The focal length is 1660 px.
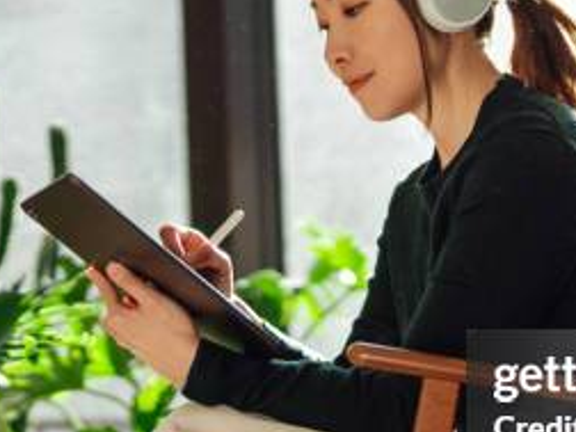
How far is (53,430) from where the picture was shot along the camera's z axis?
330cm

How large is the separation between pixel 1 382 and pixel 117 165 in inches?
33.4

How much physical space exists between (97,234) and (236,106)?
131 cm

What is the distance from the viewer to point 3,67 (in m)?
3.39

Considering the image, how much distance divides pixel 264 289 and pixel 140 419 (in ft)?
0.94

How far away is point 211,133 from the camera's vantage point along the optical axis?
3013 mm

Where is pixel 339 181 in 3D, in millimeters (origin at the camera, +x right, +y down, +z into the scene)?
(91, -61, 2945)

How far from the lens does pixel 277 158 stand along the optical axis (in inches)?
118

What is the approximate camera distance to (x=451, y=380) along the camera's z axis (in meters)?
1.47

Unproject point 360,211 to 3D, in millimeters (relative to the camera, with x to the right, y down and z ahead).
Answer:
(126, -8, 2916)

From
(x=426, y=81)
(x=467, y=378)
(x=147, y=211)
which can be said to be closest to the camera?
(x=467, y=378)

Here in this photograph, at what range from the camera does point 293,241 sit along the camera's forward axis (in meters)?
2.99

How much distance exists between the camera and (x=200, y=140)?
3033 mm

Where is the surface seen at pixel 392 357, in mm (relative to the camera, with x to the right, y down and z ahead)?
(92, 125, 1460)

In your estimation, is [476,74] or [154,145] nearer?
[476,74]

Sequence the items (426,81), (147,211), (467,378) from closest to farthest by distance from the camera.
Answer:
(467,378) < (426,81) < (147,211)

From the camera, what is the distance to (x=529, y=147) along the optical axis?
1687 mm

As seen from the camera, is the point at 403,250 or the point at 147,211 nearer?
the point at 403,250

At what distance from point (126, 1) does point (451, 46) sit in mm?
1453

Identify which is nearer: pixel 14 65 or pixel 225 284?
pixel 225 284

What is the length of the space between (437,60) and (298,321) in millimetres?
1110

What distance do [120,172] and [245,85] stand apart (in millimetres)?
338

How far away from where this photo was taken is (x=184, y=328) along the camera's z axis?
1.72 metres
